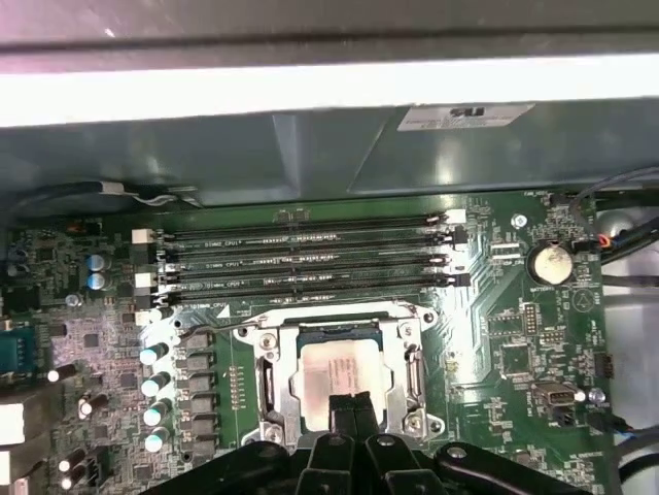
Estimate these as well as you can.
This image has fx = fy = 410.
Q: does the spot at (566, 79) sit closer to the lens than the green motherboard at (494, 341) does
[A] No
[B] Yes
A: B
Q: How far away does the cpu cover at (414, 374) sit from the point where this was shot?
[A] 202 millimeters
[B] 309 millimeters
A: A
Q: Check if the spot at (103, 30) is closer to camera than the spot at (187, 418).
[A] No
[B] Yes
A: B
Q: Any idea how far the green motherboard at (494, 341) is from the spot at (254, 472)?
[A] 156 millimeters
[B] 245 millimeters
[C] 63 millimeters
[D] 99 millimeters
A: A
Q: Who's closer to the camera, the spot at (550, 319) or the spot at (254, 472)?
[A] the spot at (550, 319)
[B] the spot at (254, 472)
A: B
Q: How far into the scene is the spot at (226, 357), counting from the camera?
[A] 204 millimeters
[B] 308 millimeters
A: A
